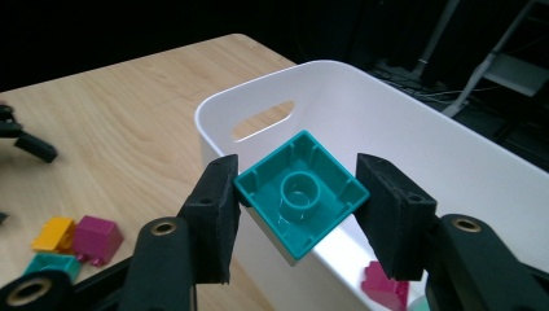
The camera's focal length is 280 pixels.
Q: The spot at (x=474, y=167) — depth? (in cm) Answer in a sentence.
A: The spot at (x=474, y=167) lies at roughly 23.7 cm from the camera.
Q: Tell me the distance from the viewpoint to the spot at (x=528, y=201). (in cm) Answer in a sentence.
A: From where the picture was taken, the spot at (x=528, y=201) is about 21.6 cm away.
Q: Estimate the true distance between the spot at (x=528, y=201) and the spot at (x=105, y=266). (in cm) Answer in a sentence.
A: Measured in 3D, the distance from the spot at (x=528, y=201) to the spot at (x=105, y=266) is 36.4 cm.
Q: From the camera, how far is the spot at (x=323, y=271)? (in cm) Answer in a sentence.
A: Looking through the camera, the spot at (x=323, y=271) is about 14.1 cm away.
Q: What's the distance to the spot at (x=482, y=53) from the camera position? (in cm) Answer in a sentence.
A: The distance between the camera and the spot at (x=482, y=53) comes out to 176.1 cm.
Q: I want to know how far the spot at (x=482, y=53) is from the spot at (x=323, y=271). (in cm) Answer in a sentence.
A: The actual distance between the spot at (x=482, y=53) and the spot at (x=323, y=271) is close to 218.4 cm.
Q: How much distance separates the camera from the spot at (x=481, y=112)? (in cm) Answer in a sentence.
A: The distance from the camera to the spot at (x=481, y=112) is 192.1 cm.
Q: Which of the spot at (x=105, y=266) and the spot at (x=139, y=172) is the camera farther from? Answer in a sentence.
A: Of the spot at (x=105, y=266) and the spot at (x=139, y=172), the one farther from the camera is the spot at (x=139, y=172).
